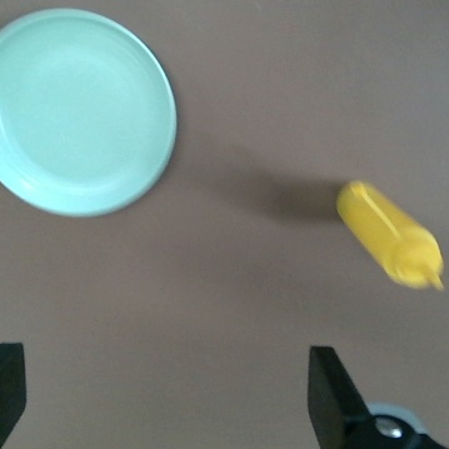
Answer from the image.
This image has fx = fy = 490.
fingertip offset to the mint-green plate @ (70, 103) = 119 millimeters left, 100 millimeters up, 335 millimeters forward
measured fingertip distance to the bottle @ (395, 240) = 288 millimeters
